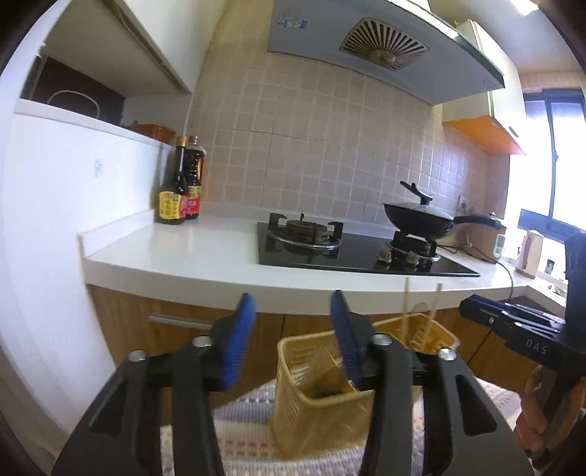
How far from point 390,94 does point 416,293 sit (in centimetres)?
96.7

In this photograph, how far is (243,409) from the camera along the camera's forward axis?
0.231 metres

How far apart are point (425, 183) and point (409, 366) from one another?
47.10 inches

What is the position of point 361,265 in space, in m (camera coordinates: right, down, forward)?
(0.159, 0.049, 0.509)

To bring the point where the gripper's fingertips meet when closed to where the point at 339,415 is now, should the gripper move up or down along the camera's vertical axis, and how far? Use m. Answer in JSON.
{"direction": "down", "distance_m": 0.102}

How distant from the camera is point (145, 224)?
1.809 feet

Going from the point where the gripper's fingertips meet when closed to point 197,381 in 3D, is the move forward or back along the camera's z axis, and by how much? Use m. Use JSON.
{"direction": "back", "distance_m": 0.072}

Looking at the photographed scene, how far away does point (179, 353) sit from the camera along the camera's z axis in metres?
0.069

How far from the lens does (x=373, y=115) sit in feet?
2.848

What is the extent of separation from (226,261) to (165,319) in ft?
0.533

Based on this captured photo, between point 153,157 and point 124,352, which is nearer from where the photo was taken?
point 124,352

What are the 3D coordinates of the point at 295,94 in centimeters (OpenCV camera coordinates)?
(0.6, -62.8, 79.6)

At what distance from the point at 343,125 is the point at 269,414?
100.4cm

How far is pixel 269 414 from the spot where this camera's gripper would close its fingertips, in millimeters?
212

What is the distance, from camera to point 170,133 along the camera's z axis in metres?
0.655

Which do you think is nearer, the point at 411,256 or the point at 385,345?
the point at 385,345

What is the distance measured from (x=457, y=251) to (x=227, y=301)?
3.798ft

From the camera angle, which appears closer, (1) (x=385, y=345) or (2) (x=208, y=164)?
(1) (x=385, y=345)

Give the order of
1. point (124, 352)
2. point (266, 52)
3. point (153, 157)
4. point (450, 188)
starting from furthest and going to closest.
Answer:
point (450, 188), point (266, 52), point (153, 157), point (124, 352)

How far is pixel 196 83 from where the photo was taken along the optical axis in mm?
708

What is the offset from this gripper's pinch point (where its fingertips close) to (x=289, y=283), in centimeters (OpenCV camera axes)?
(-0.6, 3.0, 24.0)

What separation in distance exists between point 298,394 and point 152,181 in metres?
0.697

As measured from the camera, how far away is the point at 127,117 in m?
0.659

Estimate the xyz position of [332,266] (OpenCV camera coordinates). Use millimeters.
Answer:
(82, 48, 471)

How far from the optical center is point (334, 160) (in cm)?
90.4

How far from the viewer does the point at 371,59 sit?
0.653 m

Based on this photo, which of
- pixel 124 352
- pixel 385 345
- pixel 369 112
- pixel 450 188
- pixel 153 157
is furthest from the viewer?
pixel 450 188
